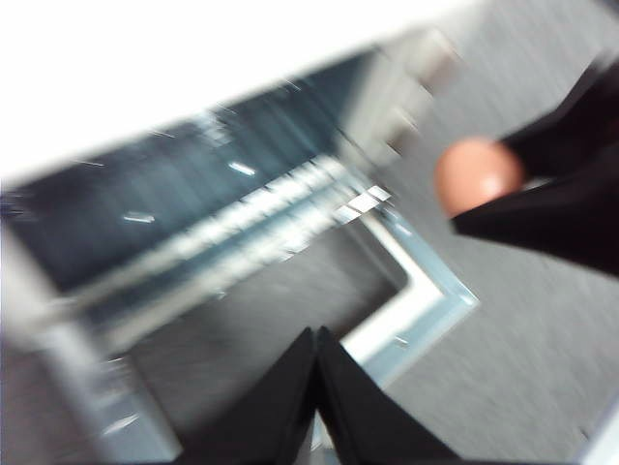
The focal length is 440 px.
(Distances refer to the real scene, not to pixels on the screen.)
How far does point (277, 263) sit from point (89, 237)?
0.15 metres

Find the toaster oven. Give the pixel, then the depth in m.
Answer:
(221, 183), 0.403 m

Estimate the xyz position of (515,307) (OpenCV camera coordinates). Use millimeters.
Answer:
(197, 74, 437)

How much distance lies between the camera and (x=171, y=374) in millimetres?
337

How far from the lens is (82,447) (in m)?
0.30

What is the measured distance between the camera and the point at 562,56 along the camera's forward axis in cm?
67.3

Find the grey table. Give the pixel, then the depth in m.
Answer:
[522, 368], 0.407 m

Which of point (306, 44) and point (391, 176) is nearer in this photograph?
point (306, 44)

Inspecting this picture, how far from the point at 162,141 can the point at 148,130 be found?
0.666 feet

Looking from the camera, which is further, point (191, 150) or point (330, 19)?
point (191, 150)

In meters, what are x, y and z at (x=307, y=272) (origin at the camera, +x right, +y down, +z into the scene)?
(-0.009, 0.037, 0.403)

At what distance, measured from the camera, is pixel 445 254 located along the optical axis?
1.475 ft

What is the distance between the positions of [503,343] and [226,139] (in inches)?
12.76

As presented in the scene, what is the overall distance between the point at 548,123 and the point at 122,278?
31.0 centimetres

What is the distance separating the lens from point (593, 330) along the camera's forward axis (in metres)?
0.45

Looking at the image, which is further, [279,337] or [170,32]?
[279,337]

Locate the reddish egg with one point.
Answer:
(476, 177)

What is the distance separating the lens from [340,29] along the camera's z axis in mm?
247

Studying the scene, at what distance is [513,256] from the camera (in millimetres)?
468

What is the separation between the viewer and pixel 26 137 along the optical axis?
0.573 feet
